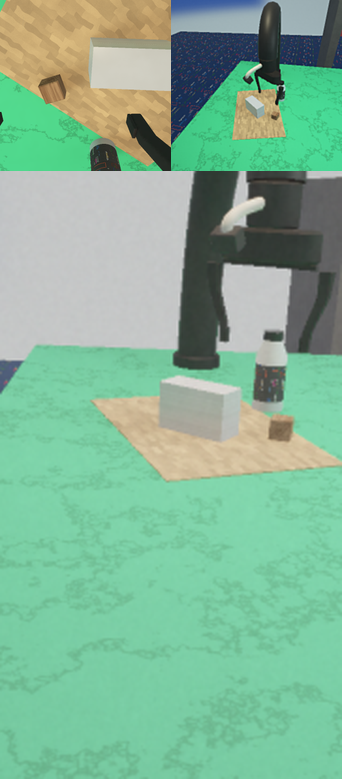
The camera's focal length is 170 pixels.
Operator: Depth check: which is nearer the camera, the cube located at [52, 89] or the block located at [137, 64]?
(1) the cube (2) the block
Robot: (2) the block
Operator: Which lies at a shorter distance from the camera: the spot at [94, 33] or the spot at [129, 92]?
(1) the spot at [94, 33] (2) the spot at [129, 92]
Robot: (1) the spot at [94, 33]
Operator: how far away is the spot at [168, 47] from the camera in this shot
(1) 31.6 centimetres (2) 19.0 centimetres
Robot: (2) 19.0 centimetres
Operator: Compute the depth of the spot at [141, 108] in camera coordinates.
(1) 40.3 centimetres (2) 28.4 centimetres (3) 81.0 centimetres (4) 57.1 centimetres
Robot: (2) 28.4 centimetres
Operator: How far back from the lens is the spot at [10, 65]?
(1) 25.0 centimetres (2) 105.7 centimetres (3) 65.3 centimetres (4) 40.4 centimetres
Robot: (1) 25.0 centimetres
Operator: Tell me the distance between the camera and the spot at [58, 67].
(1) 99.4 centimetres (2) 25.3 centimetres (3) 50.2 centimetres (4) 12.8 centimetres
Robot: (2) 25.3 centimetres
Operator: How far off is the block located at [137, 64] from the spot at [10, 65]?
(1) 17.6 centimetres (2) 38.7 centimetres
Robot: (1) 17.6 centimetres
Operator: Quick one: depth of the spot at [116, 6]?
(1) 36.0 centimetres (2) 22.4 centimetres
Robot: (2) 22.4 centimetres
